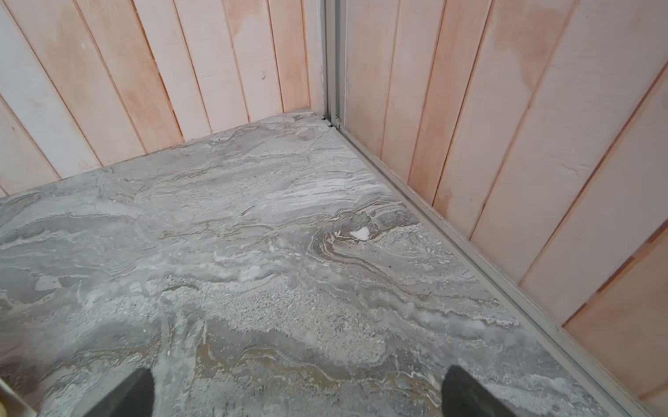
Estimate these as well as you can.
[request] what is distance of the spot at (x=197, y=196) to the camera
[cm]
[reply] 39.3
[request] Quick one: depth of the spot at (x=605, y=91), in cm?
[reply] 23.7
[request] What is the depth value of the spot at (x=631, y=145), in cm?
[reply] 23.3
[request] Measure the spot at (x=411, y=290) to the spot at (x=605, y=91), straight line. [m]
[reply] 0.198
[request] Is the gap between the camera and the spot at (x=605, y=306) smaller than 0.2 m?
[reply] no
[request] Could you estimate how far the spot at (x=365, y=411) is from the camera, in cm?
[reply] 22.1
